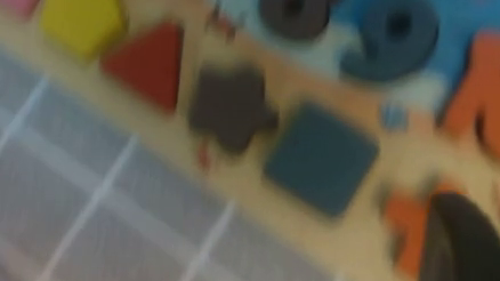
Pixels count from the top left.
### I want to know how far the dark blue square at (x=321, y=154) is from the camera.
0.264 m

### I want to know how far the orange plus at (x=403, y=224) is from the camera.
0.249 m

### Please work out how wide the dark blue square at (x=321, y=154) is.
0.036 m

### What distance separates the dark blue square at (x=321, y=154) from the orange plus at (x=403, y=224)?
0.039 m

